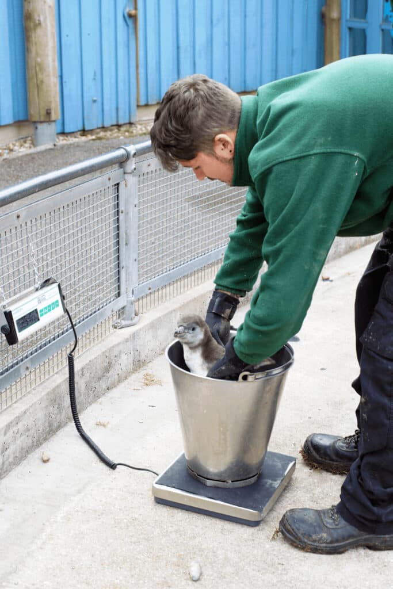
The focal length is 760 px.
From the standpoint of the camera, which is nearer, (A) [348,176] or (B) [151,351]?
(A) [348,176]

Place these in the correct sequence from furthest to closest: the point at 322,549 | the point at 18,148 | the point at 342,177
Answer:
the point at 18,148 > the point at 322,549 > the point at 342,177

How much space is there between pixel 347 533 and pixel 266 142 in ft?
4.90

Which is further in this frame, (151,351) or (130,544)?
(151,351)

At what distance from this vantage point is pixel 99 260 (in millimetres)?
3963

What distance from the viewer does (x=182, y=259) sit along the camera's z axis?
4684mm

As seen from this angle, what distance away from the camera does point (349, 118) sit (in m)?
2.30

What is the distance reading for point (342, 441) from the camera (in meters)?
3.37

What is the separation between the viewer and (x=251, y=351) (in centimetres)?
259

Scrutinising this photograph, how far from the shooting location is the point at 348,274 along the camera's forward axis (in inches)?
232

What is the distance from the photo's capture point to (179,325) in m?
3.10

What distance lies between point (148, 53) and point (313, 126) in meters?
6.55

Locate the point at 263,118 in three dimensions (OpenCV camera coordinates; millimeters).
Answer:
(213, -563, 2416)

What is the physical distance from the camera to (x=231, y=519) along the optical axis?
3.03 m

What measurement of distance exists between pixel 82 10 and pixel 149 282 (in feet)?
13.7

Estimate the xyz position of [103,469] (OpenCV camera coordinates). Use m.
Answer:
(-0.42, 0.79, 3.41)

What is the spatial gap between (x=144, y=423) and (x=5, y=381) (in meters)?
0.82

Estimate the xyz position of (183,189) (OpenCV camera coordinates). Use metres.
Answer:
(-0.08, -0.64, 4.59)

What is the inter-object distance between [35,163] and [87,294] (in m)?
3.34

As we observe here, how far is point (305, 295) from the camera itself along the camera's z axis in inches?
95.2

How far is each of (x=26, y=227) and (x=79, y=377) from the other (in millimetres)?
911

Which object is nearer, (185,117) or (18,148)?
(185,117)

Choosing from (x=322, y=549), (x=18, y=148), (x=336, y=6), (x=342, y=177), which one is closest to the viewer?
(x=342, y=177)
